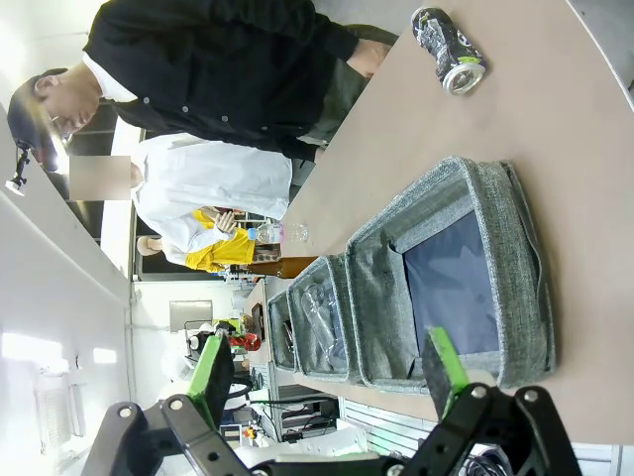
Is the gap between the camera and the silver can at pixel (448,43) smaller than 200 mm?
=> no
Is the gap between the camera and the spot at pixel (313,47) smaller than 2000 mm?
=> yes
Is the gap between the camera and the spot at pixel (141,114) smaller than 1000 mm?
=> yes
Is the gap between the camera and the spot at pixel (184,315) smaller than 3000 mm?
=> no
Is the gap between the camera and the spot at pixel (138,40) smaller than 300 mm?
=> no
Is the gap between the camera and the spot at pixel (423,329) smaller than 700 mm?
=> yes
